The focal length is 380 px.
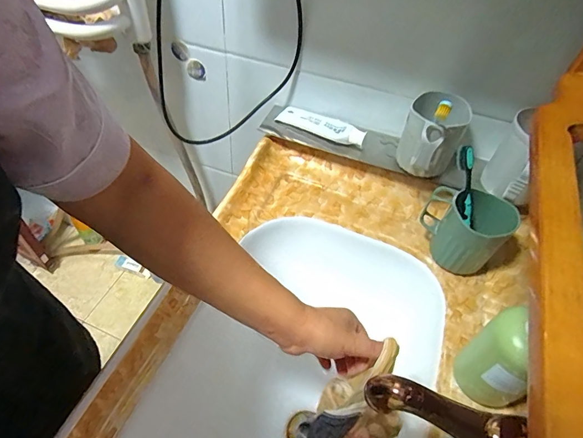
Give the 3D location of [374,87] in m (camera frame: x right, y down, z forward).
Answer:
(0.139, -0.222, 0.653)

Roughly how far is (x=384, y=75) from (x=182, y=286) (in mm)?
469

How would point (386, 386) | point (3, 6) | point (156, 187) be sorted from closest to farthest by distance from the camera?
1. point (3, 6)
2. point (386, 386)
3. point (156, 187)

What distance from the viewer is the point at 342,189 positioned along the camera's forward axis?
690 mm

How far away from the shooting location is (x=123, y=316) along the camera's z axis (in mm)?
1347

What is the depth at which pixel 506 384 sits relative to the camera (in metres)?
0.407

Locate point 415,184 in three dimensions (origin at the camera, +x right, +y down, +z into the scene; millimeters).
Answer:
(214, -60, 674)

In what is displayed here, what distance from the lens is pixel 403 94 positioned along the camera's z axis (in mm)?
633

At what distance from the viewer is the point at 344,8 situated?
56.9 centimetres

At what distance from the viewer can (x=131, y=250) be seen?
36.4 cm

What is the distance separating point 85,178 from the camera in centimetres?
28.6

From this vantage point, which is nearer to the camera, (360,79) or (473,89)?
(473,89)

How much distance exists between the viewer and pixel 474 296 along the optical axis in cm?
57.3

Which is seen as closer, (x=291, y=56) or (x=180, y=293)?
(x=180, y=293)

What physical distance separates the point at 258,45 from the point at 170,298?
1.499ft

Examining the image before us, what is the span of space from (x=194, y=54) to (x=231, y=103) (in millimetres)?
118

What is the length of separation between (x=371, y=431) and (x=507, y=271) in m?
0.331

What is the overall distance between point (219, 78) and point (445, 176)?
0.464 meters

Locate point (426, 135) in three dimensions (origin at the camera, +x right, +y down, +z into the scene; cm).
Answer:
(18.6, -11.7, 54.1)

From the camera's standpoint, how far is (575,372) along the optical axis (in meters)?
0.215

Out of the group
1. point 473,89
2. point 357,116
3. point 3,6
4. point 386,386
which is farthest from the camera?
point 357,116

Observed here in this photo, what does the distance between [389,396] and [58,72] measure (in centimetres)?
34.4
